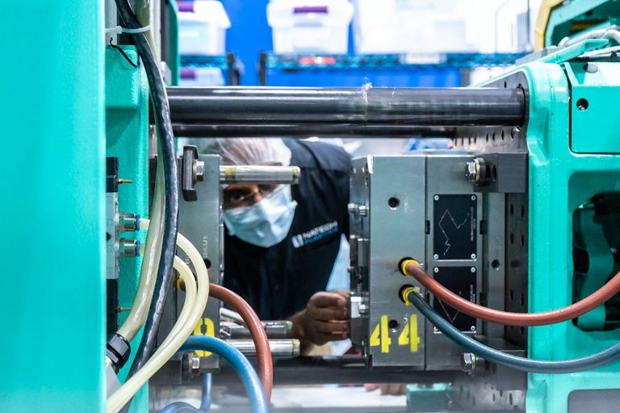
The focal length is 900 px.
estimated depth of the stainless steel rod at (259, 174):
1.28 m
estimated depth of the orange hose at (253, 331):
1.16 m
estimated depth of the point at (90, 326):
0.95 m
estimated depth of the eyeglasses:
1.98 m
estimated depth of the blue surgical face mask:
2.04 m
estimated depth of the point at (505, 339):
1.29 m
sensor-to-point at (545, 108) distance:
1.22 m
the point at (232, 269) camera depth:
2.37 m
